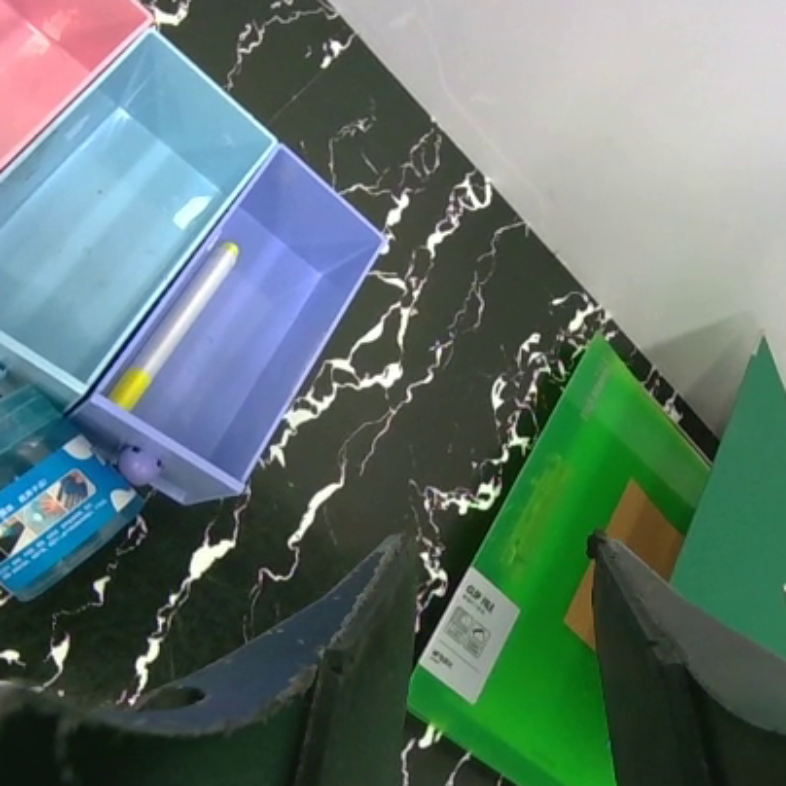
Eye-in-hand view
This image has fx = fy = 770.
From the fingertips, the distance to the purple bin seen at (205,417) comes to 31.0 cm.
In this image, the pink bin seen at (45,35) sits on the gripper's left.
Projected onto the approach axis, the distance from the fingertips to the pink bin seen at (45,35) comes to 33.4 cm.
